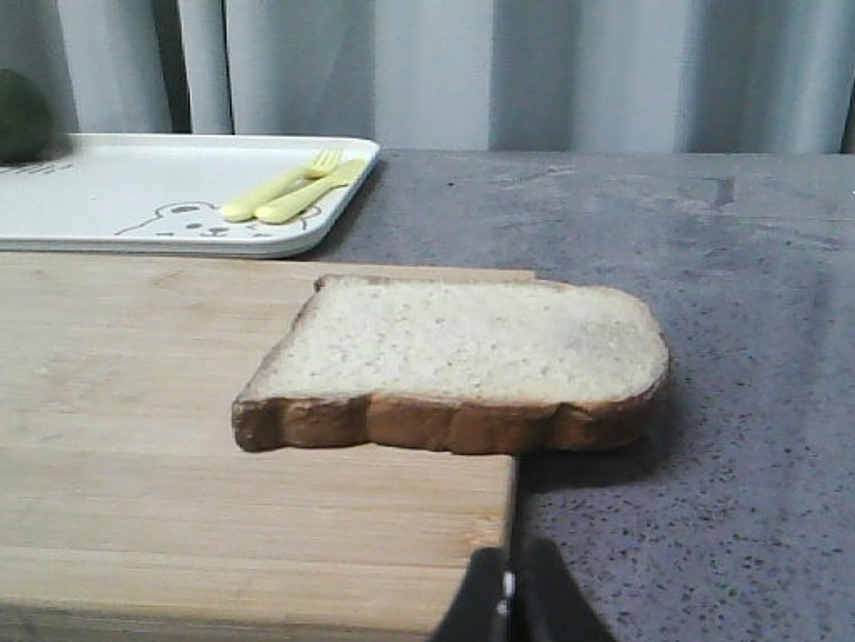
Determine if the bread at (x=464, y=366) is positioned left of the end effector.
Yes.
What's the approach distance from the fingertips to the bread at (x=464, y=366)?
156 millimeters.
